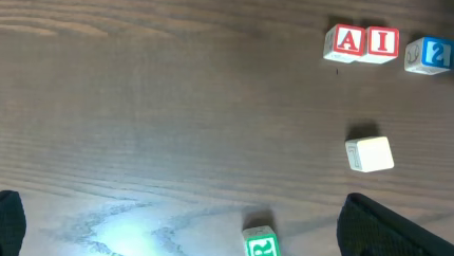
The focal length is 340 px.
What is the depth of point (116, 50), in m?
0.390
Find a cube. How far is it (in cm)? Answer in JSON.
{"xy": [430, 51], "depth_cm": 33.6}
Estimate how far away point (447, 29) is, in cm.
37.1
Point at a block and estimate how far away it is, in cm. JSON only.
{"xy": [369, 150], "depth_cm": 32.8}
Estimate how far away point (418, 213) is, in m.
0.345
